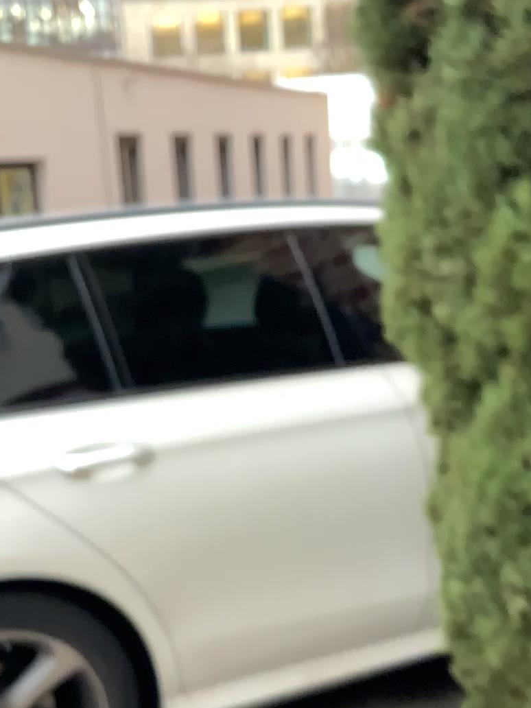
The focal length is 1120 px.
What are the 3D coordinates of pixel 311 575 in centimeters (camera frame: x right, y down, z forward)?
(12, 55, 276)

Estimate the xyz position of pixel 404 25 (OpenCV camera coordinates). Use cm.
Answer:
(23, -55, 189)

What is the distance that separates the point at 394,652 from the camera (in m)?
2.88

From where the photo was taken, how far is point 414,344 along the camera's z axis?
210cm

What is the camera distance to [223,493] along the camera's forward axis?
8.65ft

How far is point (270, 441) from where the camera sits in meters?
2.71

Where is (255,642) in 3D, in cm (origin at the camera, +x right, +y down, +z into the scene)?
(-3, 71, 273)

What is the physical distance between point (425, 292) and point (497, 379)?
0.77ft

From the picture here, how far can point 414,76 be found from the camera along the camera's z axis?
1.93 m

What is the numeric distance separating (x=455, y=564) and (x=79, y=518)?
0.85 m

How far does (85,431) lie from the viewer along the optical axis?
2560 millimetres

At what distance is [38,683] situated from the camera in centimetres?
250

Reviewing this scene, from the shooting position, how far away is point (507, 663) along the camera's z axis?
6.98 ft

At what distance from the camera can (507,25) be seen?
169 cm
